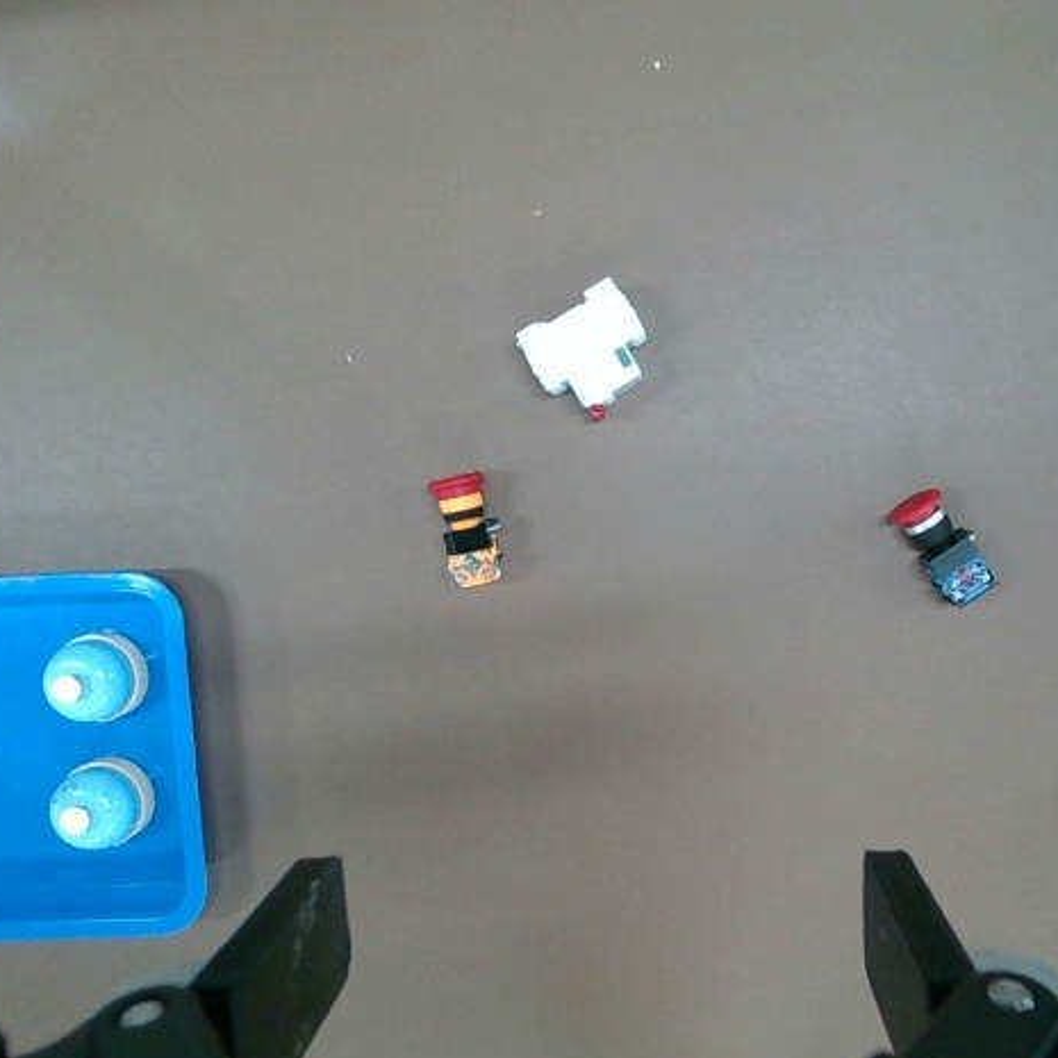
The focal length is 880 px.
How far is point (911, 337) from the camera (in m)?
0.61
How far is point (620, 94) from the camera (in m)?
0.60
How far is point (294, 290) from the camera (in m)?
0.61
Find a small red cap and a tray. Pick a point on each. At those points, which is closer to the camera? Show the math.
Small red cap: pixel (918, 506), depth ≈ 59.1 cm
Tray: pixel (7, 881), depth ≈ 65.9 cm
Depths: 59.1 < 65.9
Closer: small red cap
